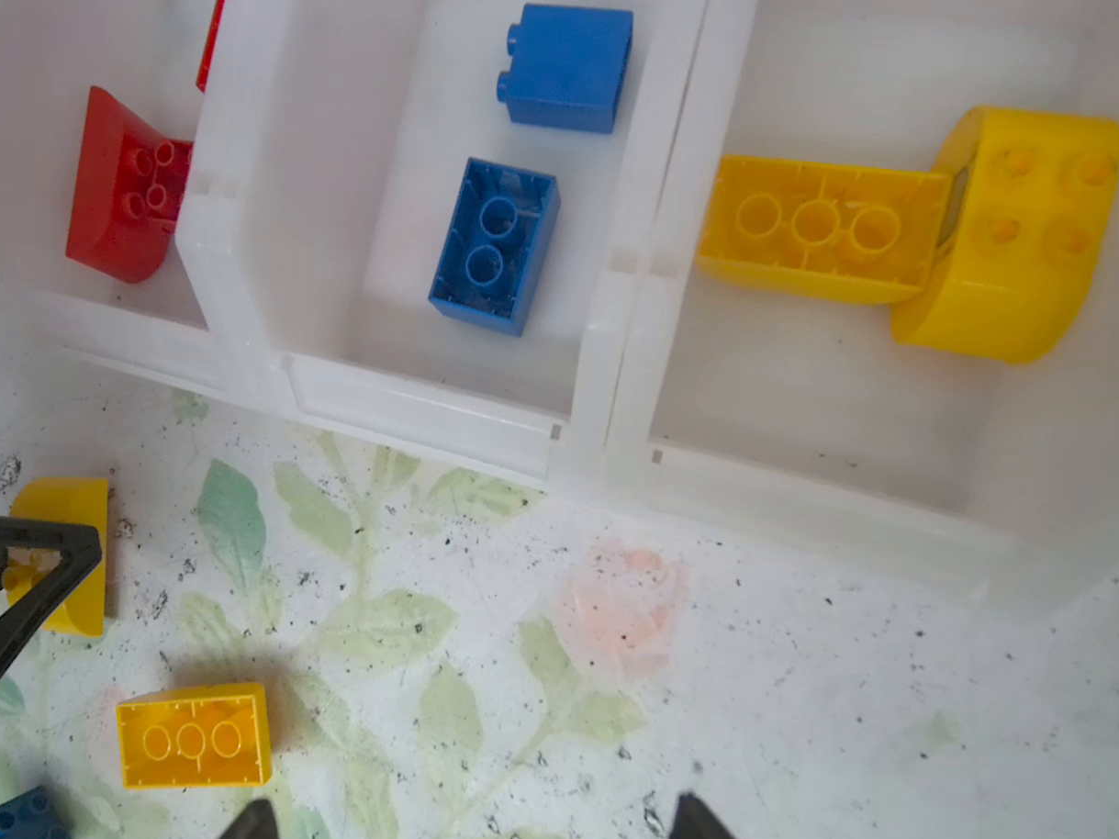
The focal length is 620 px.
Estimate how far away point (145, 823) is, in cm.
26.9
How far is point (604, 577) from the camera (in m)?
0.223
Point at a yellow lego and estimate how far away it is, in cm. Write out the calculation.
Location: (193, 736)
Edges: (190, 687), (198, 784)
Apparent size = sqrt((198 - 190)^2 + (784 - 687)^2) = 97 px
Physical size ≈ 3.6 cm
Depth = focal length * physical size / apparent size = 620 * 3.6 / 97 = 23.0 cm
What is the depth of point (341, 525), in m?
0.249
